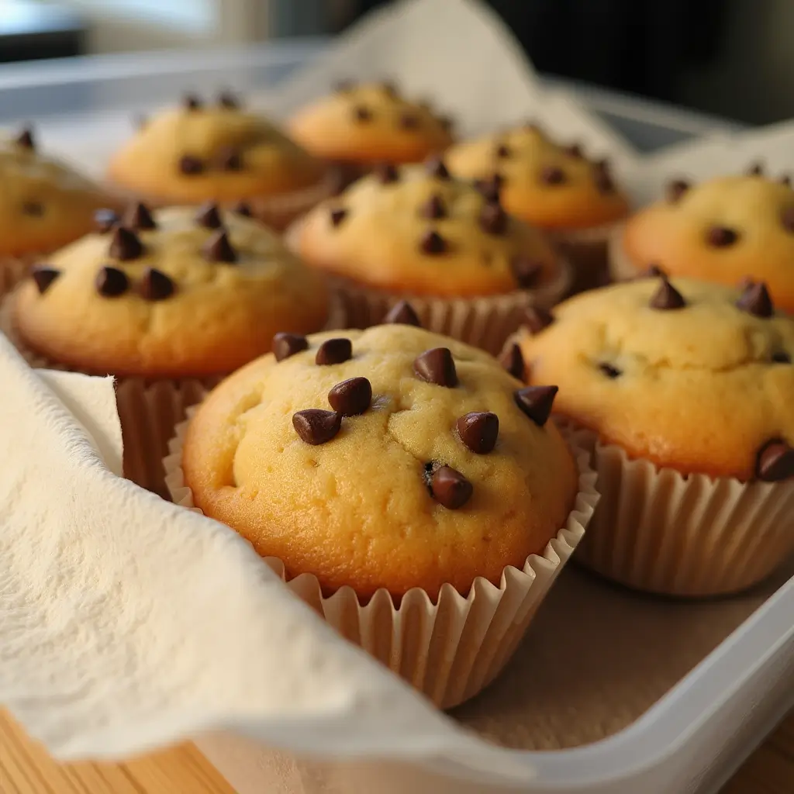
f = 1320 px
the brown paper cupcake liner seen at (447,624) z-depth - 21.9 centimetres
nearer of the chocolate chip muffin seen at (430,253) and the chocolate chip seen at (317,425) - the chocolate chip
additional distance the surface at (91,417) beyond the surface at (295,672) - 5.0 centimetres
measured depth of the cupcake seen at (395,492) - 21.7 centimetres
